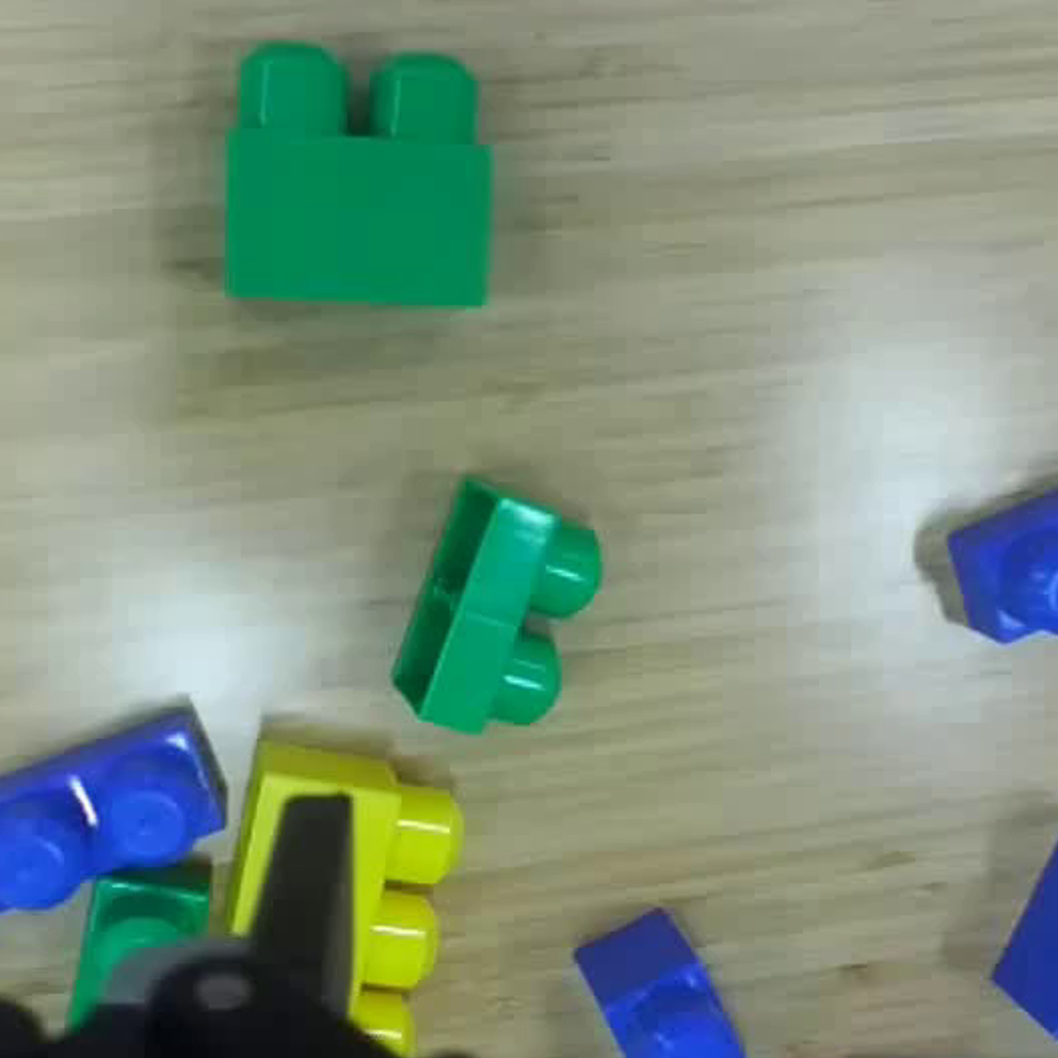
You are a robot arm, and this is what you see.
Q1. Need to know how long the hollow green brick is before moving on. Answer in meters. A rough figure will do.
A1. 0.06 metres

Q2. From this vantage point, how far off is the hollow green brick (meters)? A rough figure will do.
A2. 0.39 metres

